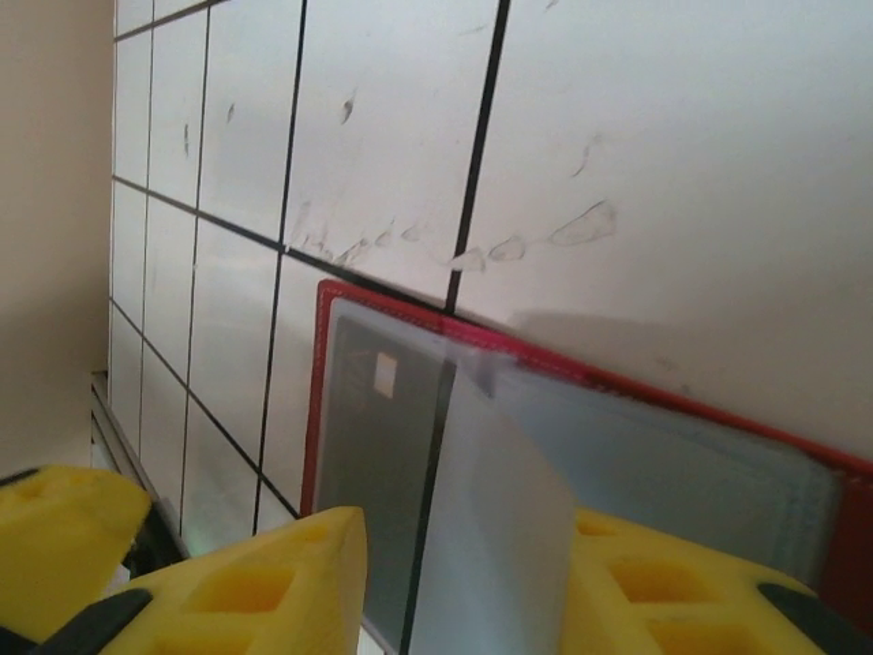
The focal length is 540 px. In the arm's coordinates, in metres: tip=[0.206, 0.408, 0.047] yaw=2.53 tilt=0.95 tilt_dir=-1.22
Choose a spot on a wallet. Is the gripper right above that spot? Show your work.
Wallet: pixel (411, 307)
Spot straight below the gripper: (570, 492)
Offset right in the image ≈ -0.048 m
Offset up in the image ≈ 0.042 m
Image right, in the arm's axes = (cos(yaw), sin(yaw)) = (cos(2.53), sin(2.53)) = (-0.819, 0.574)
Image up, in the arm's axes = (-sin(yaw), cos(yaw)) = (-0.574, -0.819)
Move = offset right × image right + offset up × image up = -0.048 × (-0.819, 0.574) + 0.042 × (-0.574, -0.819) = (0.015, -0.062) m
Target = tip + move = (0.206, 0.408) + (0.015, -0.062) = (0.221, 0.346) m
Distance to move = √(0.015² + (-0.062)²) = 0.064 m
Lined up (within 0.02 m)? 0.064 ≥ 0.02, so no
